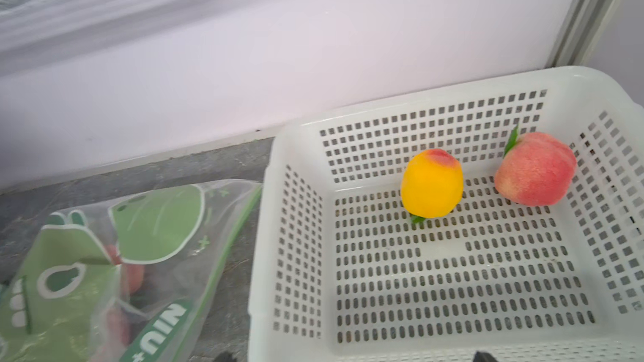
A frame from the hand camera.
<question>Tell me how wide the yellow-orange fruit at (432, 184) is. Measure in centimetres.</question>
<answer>Approx. 6.4 cm</answer>
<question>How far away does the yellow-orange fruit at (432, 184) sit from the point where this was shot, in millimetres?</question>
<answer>Approx. 300 mm</answer>
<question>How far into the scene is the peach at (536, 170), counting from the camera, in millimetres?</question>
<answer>Approx. 282 mm</answer>
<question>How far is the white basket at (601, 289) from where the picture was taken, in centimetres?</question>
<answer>Approx. 28.0 cm</answer>
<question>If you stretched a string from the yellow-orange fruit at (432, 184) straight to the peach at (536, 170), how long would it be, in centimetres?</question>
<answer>Approx. 10.1 cm</answer>
